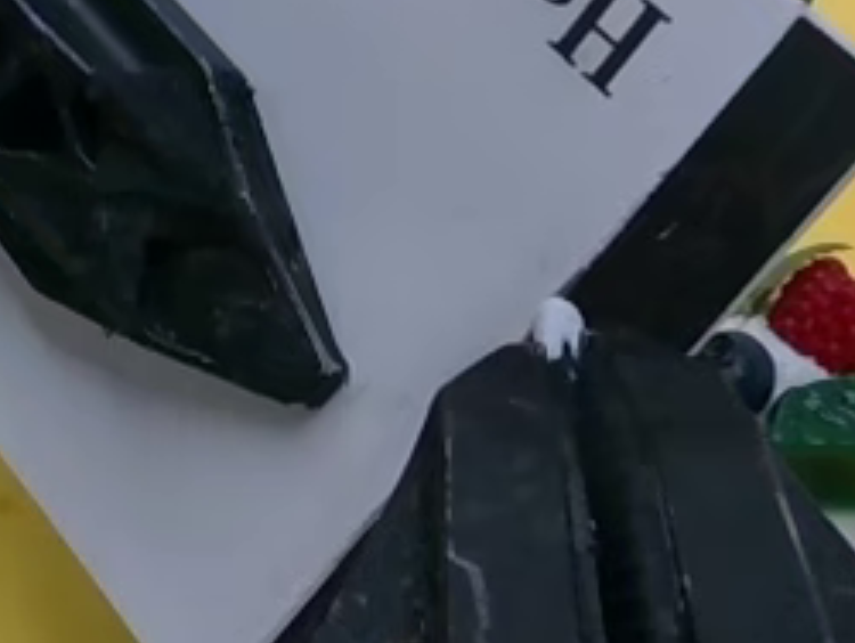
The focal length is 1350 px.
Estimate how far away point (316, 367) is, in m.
0.119
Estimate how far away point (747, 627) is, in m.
0.065
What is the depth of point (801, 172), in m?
0.108
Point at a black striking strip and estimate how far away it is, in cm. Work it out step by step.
Pixel: (815, 107)
Edges: (685, 155), (784, 240)
Size in the image = √((784 - 685)² + (240 - 155)²) = 130 px
Physical size ≈ 1.0 cm
Depth = focal length × physical size / size in the image = 1350 × 1.0 / 130 = 10.4 cm
